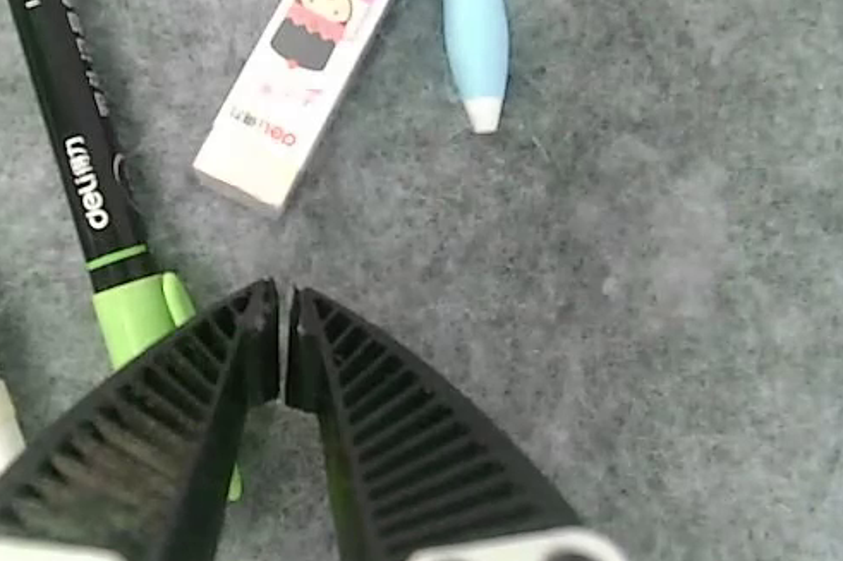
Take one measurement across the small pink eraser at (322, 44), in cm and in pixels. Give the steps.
Actual span: about 1.6 cm
Edges: (272, 18), (358, 63)
Apparent span = sqrt((358 - 272)^2 + (63 - 18)^2) = 97 px
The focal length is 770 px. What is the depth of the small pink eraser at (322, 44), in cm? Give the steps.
Depth = focal length * actual span / apparent span = 770 * 1.6 / 97 = 12.7 cm
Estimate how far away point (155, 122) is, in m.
0.138
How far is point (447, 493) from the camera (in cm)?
8.5
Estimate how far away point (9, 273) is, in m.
0.132
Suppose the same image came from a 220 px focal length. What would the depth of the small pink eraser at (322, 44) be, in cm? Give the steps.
Depth = focal length * actual span / apparent span = 220 * 1.6 / 97 = 3.6 cm
